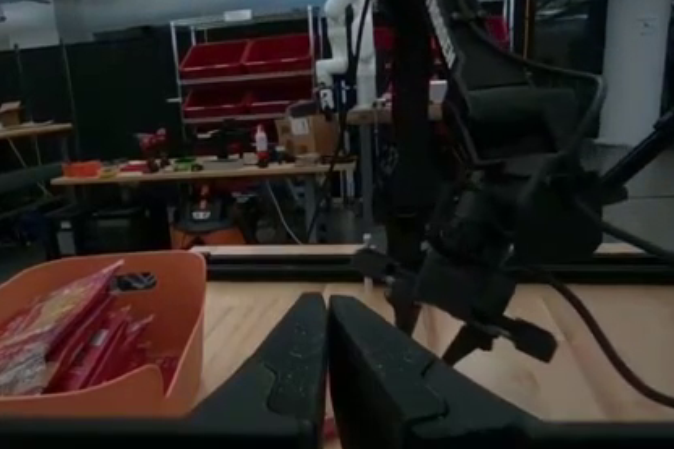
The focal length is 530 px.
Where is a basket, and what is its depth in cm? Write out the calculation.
Pixel: (211, 60)
Edges: (181, 62), (241, 58)
Apparent span = sqrt((241 - 181)^2 + (62 - 58)^2) = 60 px
True span: about 41.3 cm
Depth = focal length * true span / apparent span = 530 * 41.3 / 60 = 364.8 cm
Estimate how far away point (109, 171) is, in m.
3.01
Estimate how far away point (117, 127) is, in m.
3.77
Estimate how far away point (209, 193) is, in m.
2.98
